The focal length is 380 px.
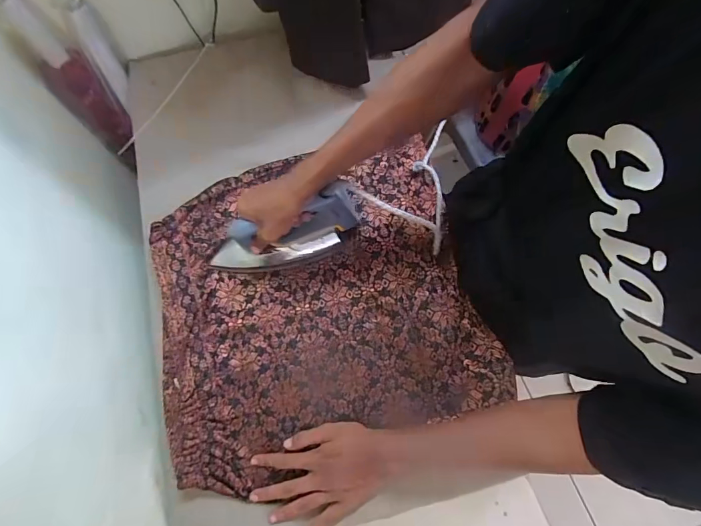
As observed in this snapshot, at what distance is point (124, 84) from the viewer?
0.687 m

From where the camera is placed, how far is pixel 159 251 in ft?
1.860

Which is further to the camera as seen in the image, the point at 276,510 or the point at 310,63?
the point at 310,63

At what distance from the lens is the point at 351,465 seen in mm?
486

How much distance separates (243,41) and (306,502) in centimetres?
76.2

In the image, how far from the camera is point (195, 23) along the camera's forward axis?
661 mm

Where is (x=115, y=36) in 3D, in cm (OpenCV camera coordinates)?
(-40.7, -39.2, 65.2)

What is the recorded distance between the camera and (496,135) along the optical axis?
1015mm

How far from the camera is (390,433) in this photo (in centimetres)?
47.6

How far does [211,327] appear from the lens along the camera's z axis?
561mm

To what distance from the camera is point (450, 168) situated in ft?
5.203

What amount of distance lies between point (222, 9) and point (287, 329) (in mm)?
560

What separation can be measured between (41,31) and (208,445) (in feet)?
2.162

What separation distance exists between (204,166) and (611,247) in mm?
590

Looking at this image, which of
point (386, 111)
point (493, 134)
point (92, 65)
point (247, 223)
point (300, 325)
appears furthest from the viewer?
point (493, 134)

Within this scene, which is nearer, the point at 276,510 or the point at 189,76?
the point at 276,510

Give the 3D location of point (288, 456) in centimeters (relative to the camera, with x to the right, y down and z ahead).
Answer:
(-8.4, 26.0, 50.5)

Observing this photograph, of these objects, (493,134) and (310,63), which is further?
(493,134)

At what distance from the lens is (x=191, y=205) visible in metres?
0.591

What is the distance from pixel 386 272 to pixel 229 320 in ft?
0.810

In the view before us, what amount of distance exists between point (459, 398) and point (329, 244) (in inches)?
11.46

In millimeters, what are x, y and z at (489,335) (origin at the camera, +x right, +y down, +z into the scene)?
(196, 103, 534)

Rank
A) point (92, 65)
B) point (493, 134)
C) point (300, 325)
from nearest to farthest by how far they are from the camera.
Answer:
point (300, 325) < point (92, 65) < point (493, 134)
